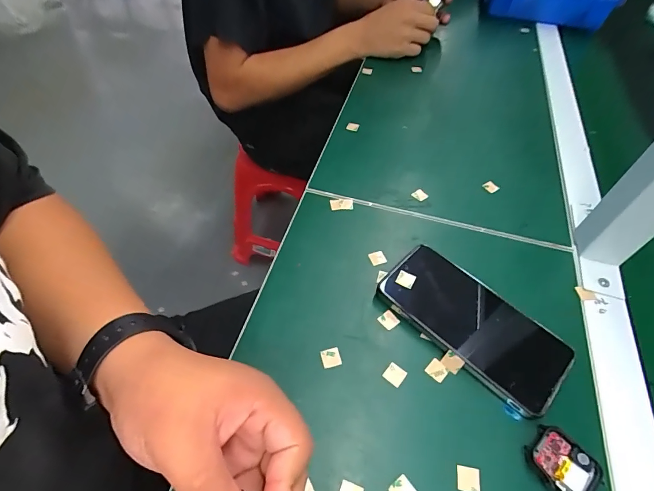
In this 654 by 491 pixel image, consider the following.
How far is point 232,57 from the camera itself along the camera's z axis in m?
0.593

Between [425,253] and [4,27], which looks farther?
[4,27]

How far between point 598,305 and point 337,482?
291 millimetres

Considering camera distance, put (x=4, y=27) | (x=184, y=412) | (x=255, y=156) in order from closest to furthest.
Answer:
(x=184, y=412), (x=255, y=156), (x=4, y=27)

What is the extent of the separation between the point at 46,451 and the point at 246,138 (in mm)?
687

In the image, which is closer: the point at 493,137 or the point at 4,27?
the point at 493,137

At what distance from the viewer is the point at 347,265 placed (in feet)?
1.241

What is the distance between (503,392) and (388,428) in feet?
0.326

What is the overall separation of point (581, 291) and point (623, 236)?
64 mm

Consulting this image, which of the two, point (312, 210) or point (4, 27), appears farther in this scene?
point (4, 27)

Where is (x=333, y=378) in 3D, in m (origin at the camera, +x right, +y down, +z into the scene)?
(0.005, 0.109, 0.308)

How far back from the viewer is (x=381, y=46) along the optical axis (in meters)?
0.634

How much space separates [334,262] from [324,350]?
0.091 m

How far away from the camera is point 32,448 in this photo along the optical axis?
204 mm

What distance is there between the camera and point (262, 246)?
1113 mm

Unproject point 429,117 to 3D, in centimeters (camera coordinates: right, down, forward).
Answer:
(16.1, -20.1, 58.8)

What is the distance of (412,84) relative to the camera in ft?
2.044

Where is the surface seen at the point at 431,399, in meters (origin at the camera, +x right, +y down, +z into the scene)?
(0.084, 0.123, 0.300)

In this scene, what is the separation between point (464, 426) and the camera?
288mm

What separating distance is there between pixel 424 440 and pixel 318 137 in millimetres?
607

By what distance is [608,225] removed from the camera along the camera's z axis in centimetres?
35.7

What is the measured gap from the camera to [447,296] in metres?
0.338

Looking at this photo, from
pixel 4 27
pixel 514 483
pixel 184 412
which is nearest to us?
pixel 184 412
